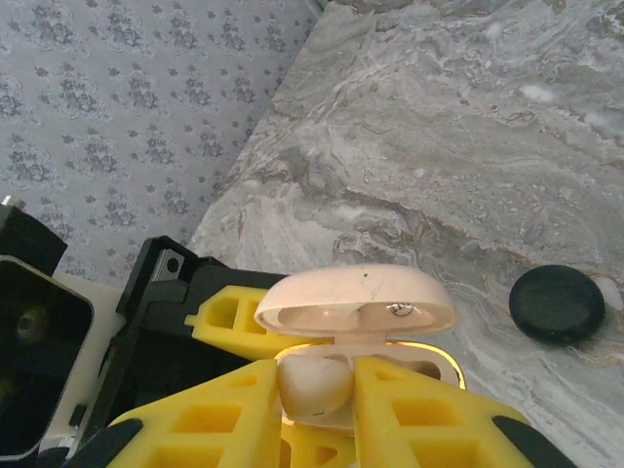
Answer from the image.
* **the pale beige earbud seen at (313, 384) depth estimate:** 8.3 centimeters
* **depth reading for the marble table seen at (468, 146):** 33.8 centimeters
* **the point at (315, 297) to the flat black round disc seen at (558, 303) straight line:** 19.7 centimeters
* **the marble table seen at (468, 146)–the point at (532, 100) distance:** 6.1 centimeters
